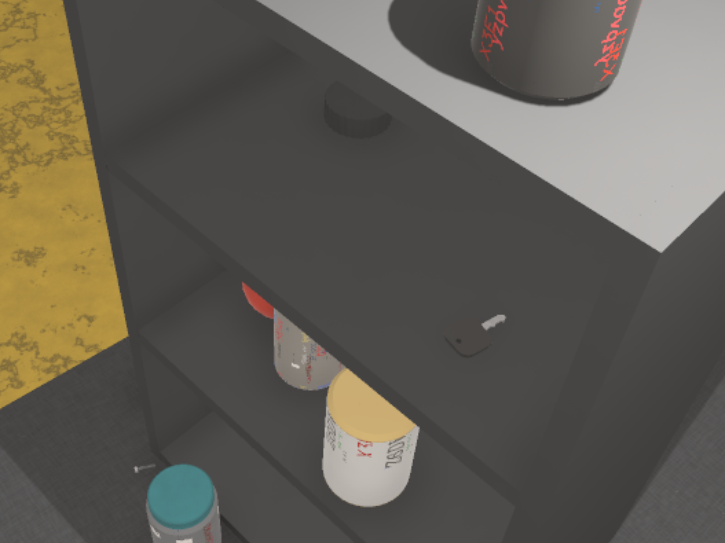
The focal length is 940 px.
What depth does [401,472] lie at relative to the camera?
0.753 metres

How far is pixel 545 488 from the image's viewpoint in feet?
1.737

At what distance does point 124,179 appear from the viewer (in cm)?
71.6

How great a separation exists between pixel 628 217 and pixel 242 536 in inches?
28.18

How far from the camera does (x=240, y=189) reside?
701mm

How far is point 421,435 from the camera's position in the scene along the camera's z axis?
2.723ft

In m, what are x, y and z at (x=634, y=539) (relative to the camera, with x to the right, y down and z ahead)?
(0.296, 0.292, 1.039)

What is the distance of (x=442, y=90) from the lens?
1.435 feet

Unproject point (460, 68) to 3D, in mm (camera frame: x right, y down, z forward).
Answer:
(47, -97, 449)

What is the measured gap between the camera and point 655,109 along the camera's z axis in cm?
43.8

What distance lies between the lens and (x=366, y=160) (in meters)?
0.731

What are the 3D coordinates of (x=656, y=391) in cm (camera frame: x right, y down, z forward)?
(18.9, 7.7, 61.1)

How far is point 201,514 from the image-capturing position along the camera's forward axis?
90.5cm
